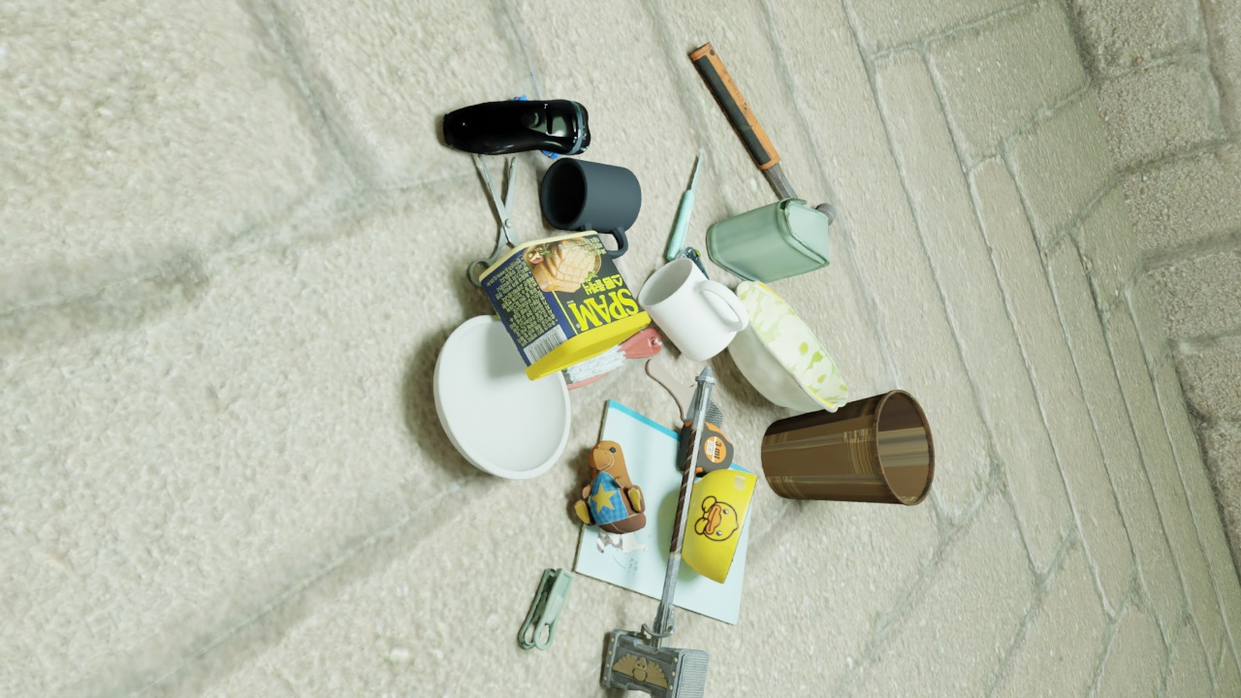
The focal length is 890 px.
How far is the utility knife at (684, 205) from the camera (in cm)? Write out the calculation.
Edge pixels: (702, 151), (667, 261)
Actual size across the view ≈ 13.7 cm
Size in the image = √((702 - 667)² + (261 - 151)²) = 115 px
Depth = focal length · actual size / size in the image = 890 · 13.7 / 115 = 106.0 cm
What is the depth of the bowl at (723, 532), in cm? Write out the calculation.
Edge pixels: (729, 468), (702, 575)
Actual size across the view ≈ 11.5 cm
Size in the image = √((729 - 702)² + (575 - 468)²) = 110 px
Depth = focal length · actual size / size in the image = 890 · 11.5 / 110 = 93.0 cm
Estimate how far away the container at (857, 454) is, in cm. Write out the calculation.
Edge pixels: (760, 448), (934, 448)
Actual size across the view ≈ 20.8 cm
Size in the image = 934 - 760 = 174 px
Depth = focal length · actual size / size in the image = 890 · 20.8 / 174 = 106.4 cm
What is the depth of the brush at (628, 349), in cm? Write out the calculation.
Edge pixels: (567, 383), (661, 336)
Actual size across the view ≈ 10.9 cm
Size in the image = √((661 - 567)² + (383 - 336)²) = 105 px
Depth = focal length · actual size / size in the image = 890 · 10.9 / 105 = 92.4 cm
